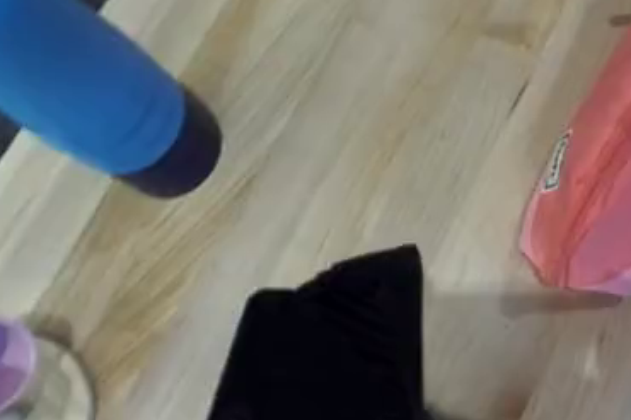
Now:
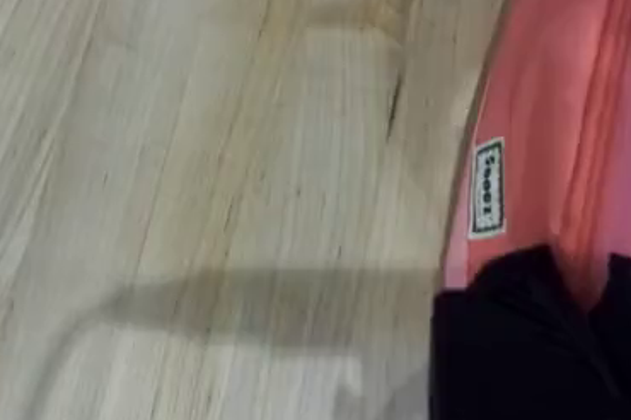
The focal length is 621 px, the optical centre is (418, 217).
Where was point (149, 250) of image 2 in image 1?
[348, 146]
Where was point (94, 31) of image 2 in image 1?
[352, 12]
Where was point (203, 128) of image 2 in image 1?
[398, 84]
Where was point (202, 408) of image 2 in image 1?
[351, 244]
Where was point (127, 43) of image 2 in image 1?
[368, 23]
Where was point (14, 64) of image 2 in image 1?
[304, 22]
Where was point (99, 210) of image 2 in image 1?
[327, 117]
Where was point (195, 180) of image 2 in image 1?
[384, 113]
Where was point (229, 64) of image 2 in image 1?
[424, 48]
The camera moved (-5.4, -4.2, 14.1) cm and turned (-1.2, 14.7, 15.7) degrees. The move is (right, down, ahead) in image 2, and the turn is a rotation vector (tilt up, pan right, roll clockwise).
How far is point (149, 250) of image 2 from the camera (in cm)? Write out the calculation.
In image 1: (348, 146)
Lens distortion: small
With the camera's turn undone = (348, 146) rotated by (1.2, -14.7, -15.7) degrees = (159, 174)
Shift in y = 174 − 250 = -76 px
Pixels from centre = 174 − 217 = -43 px
Depth = (focal length × move down − pixels from centre × move ahead) ÷ shift = (621 × (-4.2) − (-43) × 14.1) ÷ (-76) = (-2608.2 − (-606.3)) ÷ (-76) = -2001.9 ÷ (-76) = 26.3 cm
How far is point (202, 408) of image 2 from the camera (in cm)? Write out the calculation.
In image 1: (351, 244)
Lens distortion: small
With the camera's turn undone = (351, 244) rotated by (1.2, -14.7, -15.7) degrees = (193, 273)
Shift in y = 273 − 408 = -135 px
Pixels from centre = 273 − 217 = 56 px
Depth = (focal length × move down − pixels from centre × move ahead) ÷ shift = (621 × (-4.2) − 56 × 14.1) ÷ (-135) = (-2608.2 − 789.6) ÷ (-135) = -3397.8 ÷ (-135) = 25.2 cm
